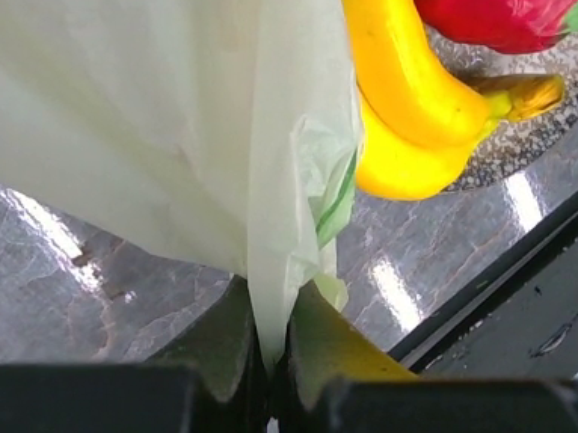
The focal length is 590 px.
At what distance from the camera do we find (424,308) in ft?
1.35

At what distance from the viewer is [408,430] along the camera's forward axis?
33 millimetres

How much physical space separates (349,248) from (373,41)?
6.05 inches

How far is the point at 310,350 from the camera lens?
8.6 cm

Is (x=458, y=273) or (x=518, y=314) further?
(x=518, y=314)

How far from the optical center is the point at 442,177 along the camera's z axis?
306 millimetres

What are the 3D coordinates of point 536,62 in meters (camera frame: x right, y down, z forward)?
(0.157, -0.098, 0.371)

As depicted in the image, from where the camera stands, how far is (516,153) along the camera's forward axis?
1.229 feet

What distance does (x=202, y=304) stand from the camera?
33.9cm

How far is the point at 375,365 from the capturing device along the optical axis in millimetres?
80

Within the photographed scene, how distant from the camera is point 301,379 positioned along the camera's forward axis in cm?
7.4

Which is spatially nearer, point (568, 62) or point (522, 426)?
point (522, 426)

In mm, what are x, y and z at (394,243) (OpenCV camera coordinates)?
(67, 17, 382)

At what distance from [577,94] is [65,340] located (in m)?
0.34

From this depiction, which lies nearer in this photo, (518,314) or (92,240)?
(92,240)

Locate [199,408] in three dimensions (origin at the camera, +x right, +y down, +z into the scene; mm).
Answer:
(-6, 13, 40)

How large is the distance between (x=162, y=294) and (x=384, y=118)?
0.15 meters

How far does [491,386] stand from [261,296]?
0.08 metres

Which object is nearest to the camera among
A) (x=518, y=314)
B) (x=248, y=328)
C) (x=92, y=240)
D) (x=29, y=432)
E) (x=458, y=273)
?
(x=29, y=432)

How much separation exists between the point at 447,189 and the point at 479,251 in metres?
0.08

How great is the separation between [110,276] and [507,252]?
10.89 inches

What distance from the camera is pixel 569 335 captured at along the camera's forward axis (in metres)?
0.48

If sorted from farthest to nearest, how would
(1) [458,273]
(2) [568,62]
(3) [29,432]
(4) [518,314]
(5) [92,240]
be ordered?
(4) [518,314] > (1) [458,273] > (2) [568,62] > (5) [92,240] > (3) [29,432]
